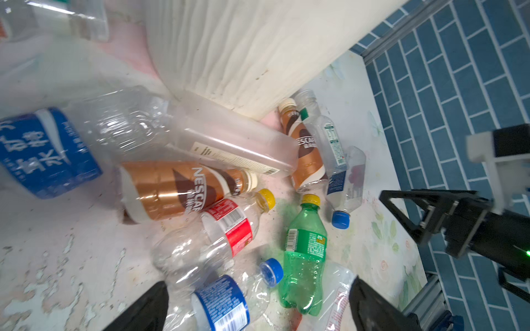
<question>To get to the brown Nescafe bottle at pixel (x=166, y=189), which way along the depth axis does the green bottle at pixel (x=304, y=255) move, closer to the camera or farther from it?</question>
<answer>closer</answer>
<question>To reach the green bottle at pixel (x=304, y=255), does the brown Nescafe bottle at pixel (x=166, y=189) need to go left or right, judging by the image?</question>
<answer>right</answer>
